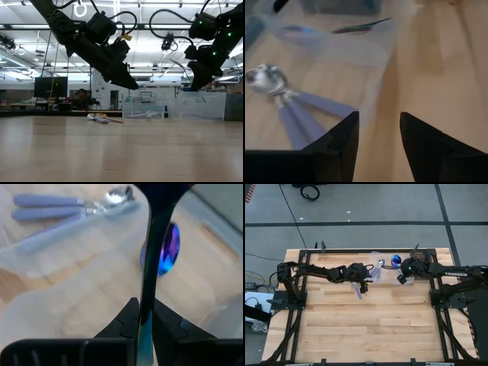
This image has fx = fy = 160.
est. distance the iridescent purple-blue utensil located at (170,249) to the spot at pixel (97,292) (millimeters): 98
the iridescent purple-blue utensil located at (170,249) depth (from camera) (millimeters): 179
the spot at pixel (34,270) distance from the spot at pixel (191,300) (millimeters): 195
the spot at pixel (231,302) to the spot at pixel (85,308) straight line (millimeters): 184
